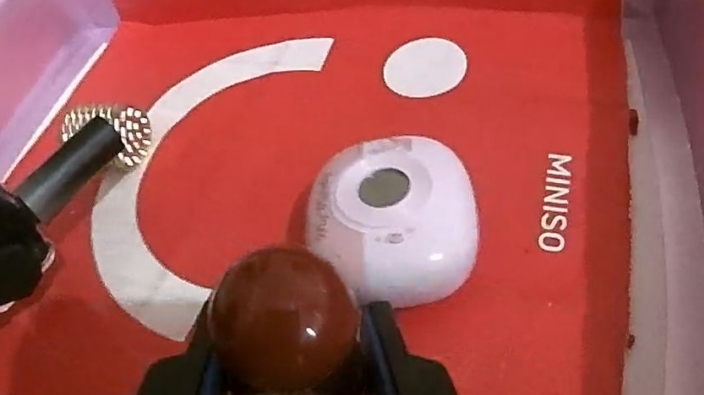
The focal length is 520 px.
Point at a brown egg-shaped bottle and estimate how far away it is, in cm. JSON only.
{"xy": [281, 316], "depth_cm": 8.4}
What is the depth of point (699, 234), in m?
0.117
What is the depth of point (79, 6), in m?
0.283
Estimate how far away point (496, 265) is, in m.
0.134
